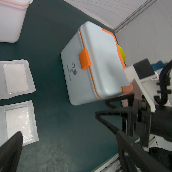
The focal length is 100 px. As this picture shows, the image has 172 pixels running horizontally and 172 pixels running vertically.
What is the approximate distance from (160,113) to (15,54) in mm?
370

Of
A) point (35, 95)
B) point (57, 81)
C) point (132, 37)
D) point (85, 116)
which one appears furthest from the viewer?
point (132, 37)

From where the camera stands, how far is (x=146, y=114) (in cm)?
19.8

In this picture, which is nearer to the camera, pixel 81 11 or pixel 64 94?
pixel 64 94

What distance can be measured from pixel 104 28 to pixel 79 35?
0.540m

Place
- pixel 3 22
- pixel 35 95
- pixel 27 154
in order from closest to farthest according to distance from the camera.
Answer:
pixel 3 22 < pixel 27 154 < pixel 35 95

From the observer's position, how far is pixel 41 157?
0.774 feet

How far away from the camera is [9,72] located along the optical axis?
0.761 feet

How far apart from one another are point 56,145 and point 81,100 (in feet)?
0.453

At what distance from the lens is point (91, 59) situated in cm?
26.6

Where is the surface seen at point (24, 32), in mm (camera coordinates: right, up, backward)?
(-208, 171, -296)

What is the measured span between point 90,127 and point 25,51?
335 millimetres

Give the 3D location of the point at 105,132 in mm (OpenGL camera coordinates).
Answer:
(73, -175, -420)

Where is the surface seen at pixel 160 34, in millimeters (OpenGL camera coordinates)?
(442, 290, -673)

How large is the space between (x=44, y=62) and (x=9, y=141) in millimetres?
284

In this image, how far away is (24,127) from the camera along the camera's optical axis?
22.3 centimetres

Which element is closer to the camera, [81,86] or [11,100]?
[11,100]

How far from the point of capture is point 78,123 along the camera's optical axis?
34.3 cm

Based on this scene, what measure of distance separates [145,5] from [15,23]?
2.674 feet

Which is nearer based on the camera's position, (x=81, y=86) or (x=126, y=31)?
(x=81, y=86)

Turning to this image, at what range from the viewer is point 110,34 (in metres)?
0.354

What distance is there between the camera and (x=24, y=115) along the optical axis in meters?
0.230

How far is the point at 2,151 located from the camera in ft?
0.203
